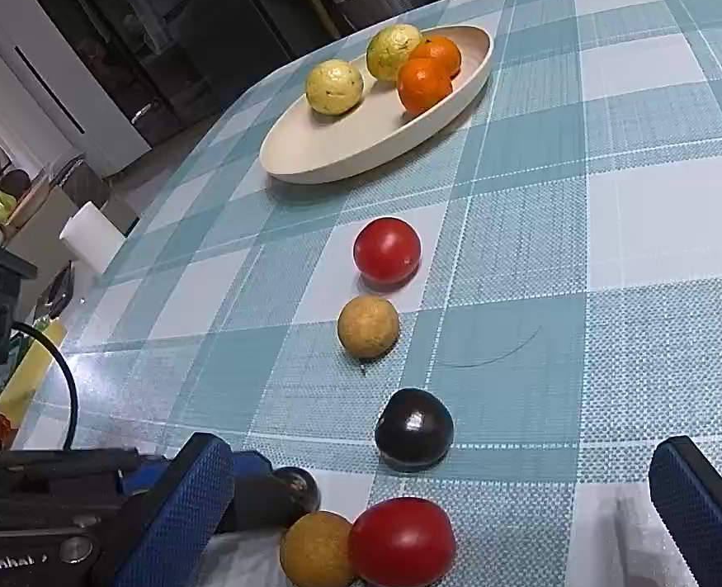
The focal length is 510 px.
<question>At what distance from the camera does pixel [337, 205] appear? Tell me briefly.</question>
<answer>The estimated depth of pixel [337, 205] from the camera is 32.2 cm.</answer>
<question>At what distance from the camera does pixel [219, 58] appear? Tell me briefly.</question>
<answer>The estimated depth of pixel [219, 58] from the camera is 214.3 cm.</answer>
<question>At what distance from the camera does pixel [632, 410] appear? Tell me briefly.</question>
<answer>The estimated depth of pixel [632, 410] from the camera is 14.1 cm.</answer>
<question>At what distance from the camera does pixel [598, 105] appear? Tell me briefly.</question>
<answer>The estimated depth of pixel [598, 105] from the camera is 25.2 cm.</answer>
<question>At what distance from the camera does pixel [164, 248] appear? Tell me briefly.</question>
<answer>The estimated depth of pixel [164, 248] from the camera is 45.2 cm.</answer>
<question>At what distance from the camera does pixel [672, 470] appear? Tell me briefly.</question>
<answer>The estimated depth of pixel [672, 470] from the camera is 9.0 cm.</answer>
